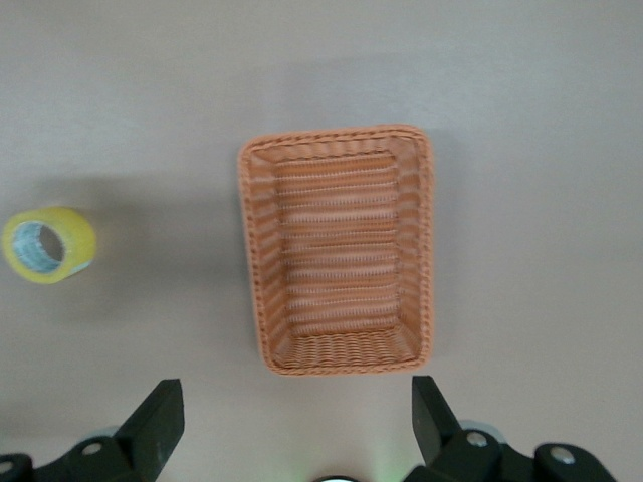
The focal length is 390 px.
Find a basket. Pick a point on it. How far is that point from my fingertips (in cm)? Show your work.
Where the fingertips would meet: pixel (298, 384), depth ≈ 16.4 cm
Basket: pixel (340, 248), depth ≈ 57.2 cm
Forward = object depth - fingertip depth = 57.2 - 16.4 = 40.8 cm
Right of the fingertips ≈ 3.5 cm
Down from the fingertips ≈ -5.1 cm
Straight-line distance = √(forward² + right² + down²) = √(40.8² + 3.5² + (-5.1)²) = 41.3 cm
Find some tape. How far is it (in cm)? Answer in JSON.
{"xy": [48, 244], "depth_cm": 60.8}
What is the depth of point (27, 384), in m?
0.672
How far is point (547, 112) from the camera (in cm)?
51.7
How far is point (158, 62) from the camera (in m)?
0.531
